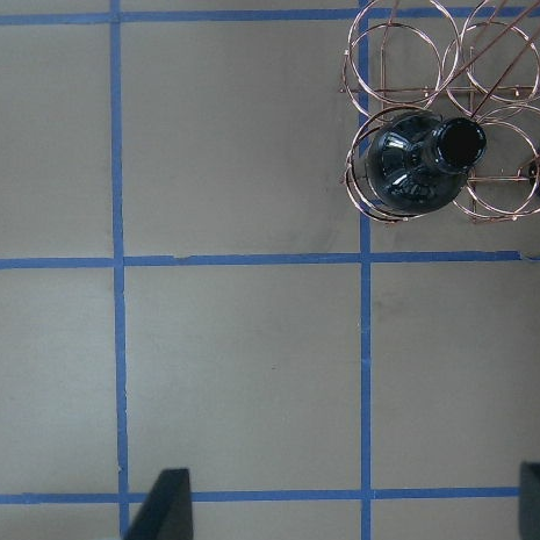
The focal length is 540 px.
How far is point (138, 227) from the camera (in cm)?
53.3
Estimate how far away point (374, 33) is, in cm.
52.7
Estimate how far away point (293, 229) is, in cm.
53.3
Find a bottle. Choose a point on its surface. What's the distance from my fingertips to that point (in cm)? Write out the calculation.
Where the fingertips would meet: pixel (350, 473), depth ≈ 16.0 cm
Bottle: pixel (439, 156), depth ≈ 28.0 cm
Ahead = object depth - fingertip depth = 28.0 - 16.0 = 12.0 cm
Right of the fingertips ≈ 5.5 cm
Down from the fingertips ≈ -12.1 cm
Total distance = √(ahead² + right² + down²) = √(12.0² + 5.5² + (-12.1)²) = 17.9 cm
